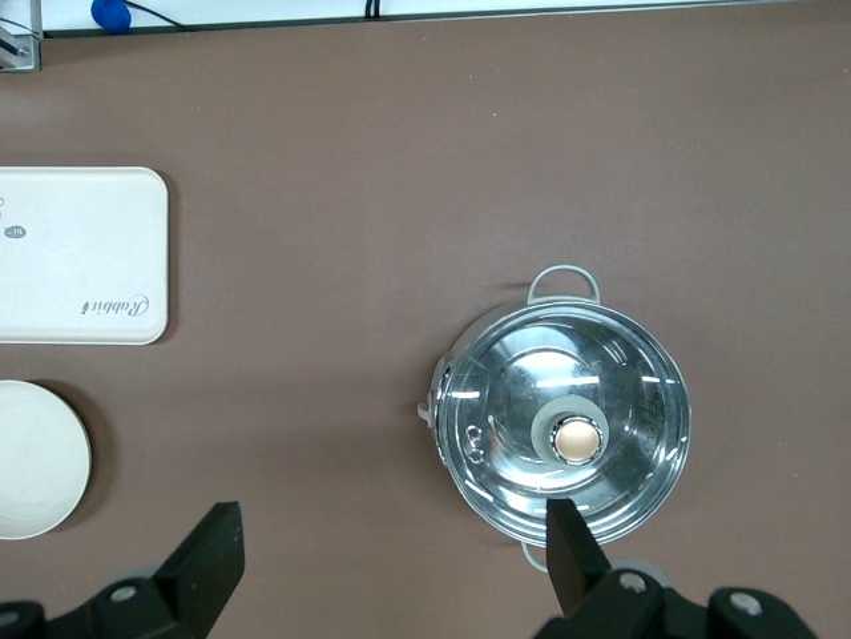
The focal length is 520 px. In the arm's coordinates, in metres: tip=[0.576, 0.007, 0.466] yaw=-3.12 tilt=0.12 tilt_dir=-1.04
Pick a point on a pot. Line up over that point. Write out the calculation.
Pot: pixel (565, 427)
Where the gripper would land: (438, 373)
Offset right in the picture ~ 0.113 m
Offset up in the picture ~ -0.036 m
Picture right, in the arm's axes = (cos(yaw), sin(yaw)) = (cos(-3.12), sin(-3.12)) = (-1.000, -0.022)
Picture up, in the arm's axes = (-sin(yaw), cos(yaw)) = (0.022, -1.000)
Move = offset right * picture right + offset up * picture up = 0.113 * (-1.000, -0.022) + (-0.036) * (0.022, -1.000) = (-0.114, 0.034) m
Target = tip + move = (0.576, 0.007) + (-0.114, 0.034) = (0.462, 0.041) m
Length of the move = sqrt((-0.114)**2 + 0.034**2) = 0.119 m
Lined up before moving (within 0.02 m)? 0.119 >= 0.02, so no
